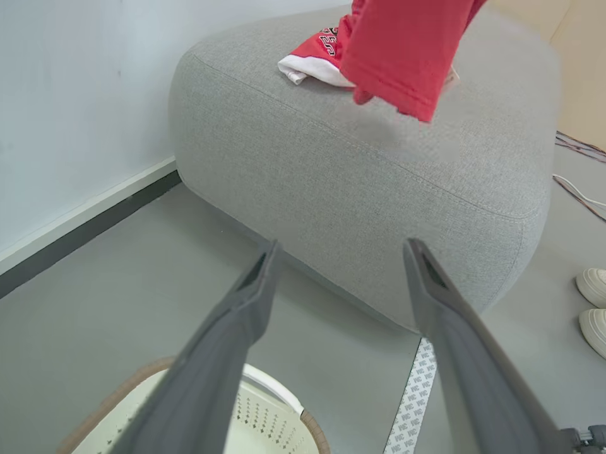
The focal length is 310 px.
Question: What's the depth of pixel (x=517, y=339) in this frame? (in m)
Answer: approximately 0.558 m

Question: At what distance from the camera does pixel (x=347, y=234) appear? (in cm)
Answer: approximately 41.0 cm

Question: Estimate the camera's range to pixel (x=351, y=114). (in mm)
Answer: approximately 386 mm

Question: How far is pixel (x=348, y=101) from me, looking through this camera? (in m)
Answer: approximately 0.393 m

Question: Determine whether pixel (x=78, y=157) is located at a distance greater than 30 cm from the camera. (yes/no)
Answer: yes

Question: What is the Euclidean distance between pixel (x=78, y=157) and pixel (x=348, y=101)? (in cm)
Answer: approximately 43.2 cm

